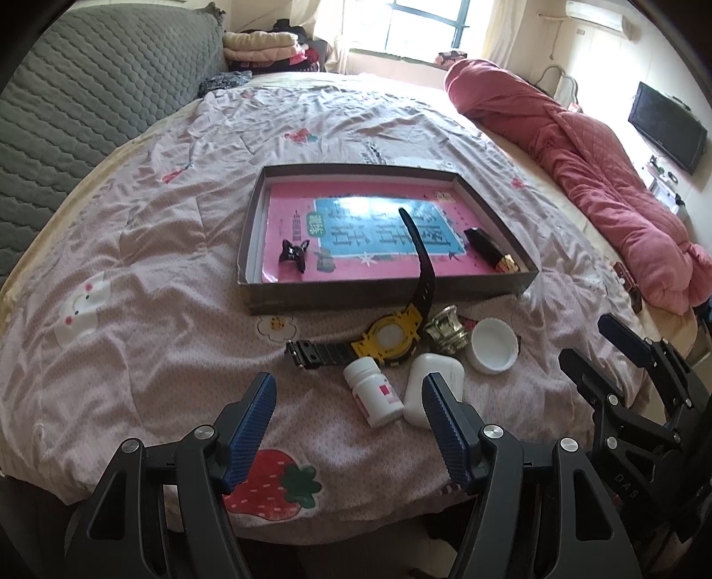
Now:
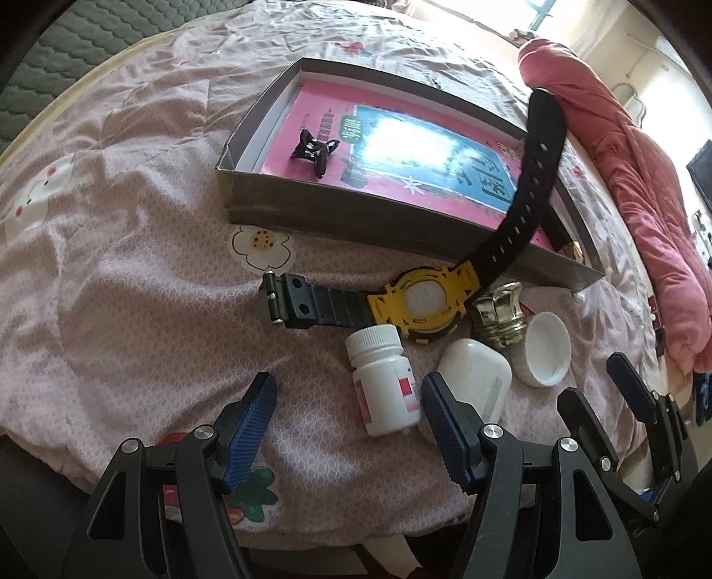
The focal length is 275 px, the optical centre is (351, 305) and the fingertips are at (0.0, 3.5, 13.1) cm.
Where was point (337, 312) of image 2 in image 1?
[333, 357]
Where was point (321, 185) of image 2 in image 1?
[306, 282]
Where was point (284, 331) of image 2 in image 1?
[304, 374]
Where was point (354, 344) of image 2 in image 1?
[348, 373]
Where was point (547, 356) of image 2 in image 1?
[498, 349]
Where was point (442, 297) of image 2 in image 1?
[401, 332]
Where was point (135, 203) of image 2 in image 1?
[178, 311]
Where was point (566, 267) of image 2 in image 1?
[500, 279]
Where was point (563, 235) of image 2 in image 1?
[495, 253]
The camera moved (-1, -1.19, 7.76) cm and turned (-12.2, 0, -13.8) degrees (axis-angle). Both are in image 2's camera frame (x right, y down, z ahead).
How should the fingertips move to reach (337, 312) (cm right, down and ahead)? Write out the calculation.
Match in image 1: (333, 357)
Lens distortion: small
With the camera's turn undone = (333, 357) rotated by (12.2, 0, 13.8) degrees = (329, 293)
Shift in y = 293 - 312 = -19 px
Pixels from centre = 293 - 305 = -12 px
Depth = (focal length * move down - pixels from centre * move ahead) / shift = (275 * (-1.19) - (-12) * 7.76) / (-19) = (-327.25 - (-93.12)) / (-19) = -234.13 / (-19) = 12.3 cm
Right of the camera = (x - centre x) * depth / focal length = (337 - 351) * 12.3 / 275 = -0.6 cm
Down from the camera = (y - centre y) * depth / focal length = (312 - 305) * 12.3 / 275 = 0.3 cm
From the fingertips = (right, down, depth) - fingertips = (-0.6, 0.3, 12.3) - (0.0, 3.5, 13.1) = (-0.6, -3.2, -0.8) cm
If I closed now, would that point be between the fingertips? no
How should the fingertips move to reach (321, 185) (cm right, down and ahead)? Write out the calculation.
Match in image 1: (306, 282)
Lens distortion: too large to triangulate
Depth by eye ~ 12.0 cm
Right of the camera ~ -1.4 cm
Down from the camera ~ -5.6 cm
From the fingertips = (right, down, depth) - fingertips = (-1.4, -5.6, 12.0) - (0.0, 3.5, 13.1) = (-1.4, -9.1, -1.1) cm
If I closed now, would that point be between the fingertips? no
